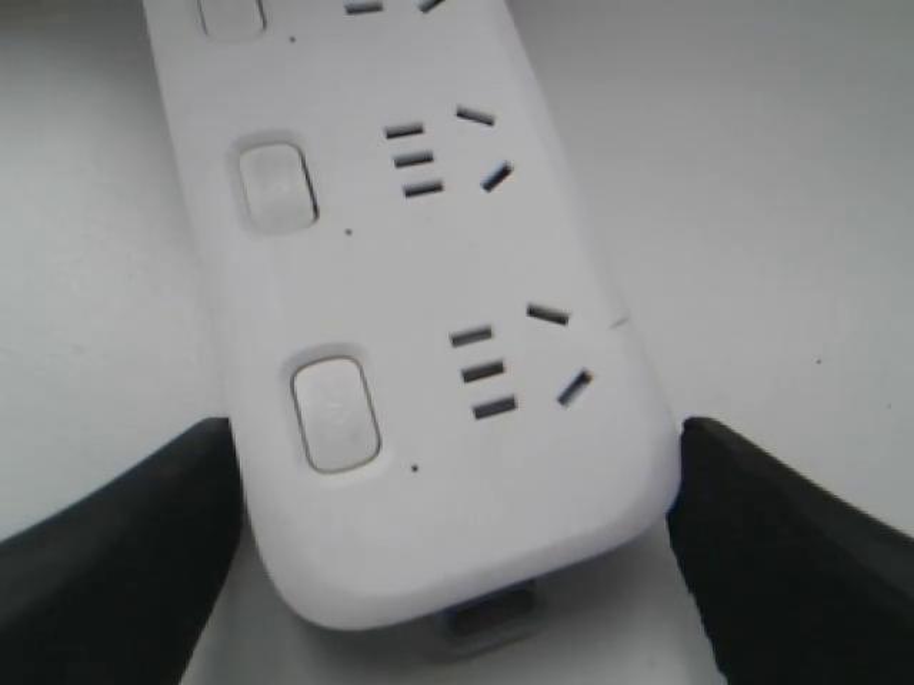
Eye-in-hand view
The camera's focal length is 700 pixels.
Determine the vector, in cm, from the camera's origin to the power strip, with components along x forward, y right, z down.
(9.9, 0.0, 1.7)
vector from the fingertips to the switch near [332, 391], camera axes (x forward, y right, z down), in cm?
(-2.0, -1.9, -2.0)
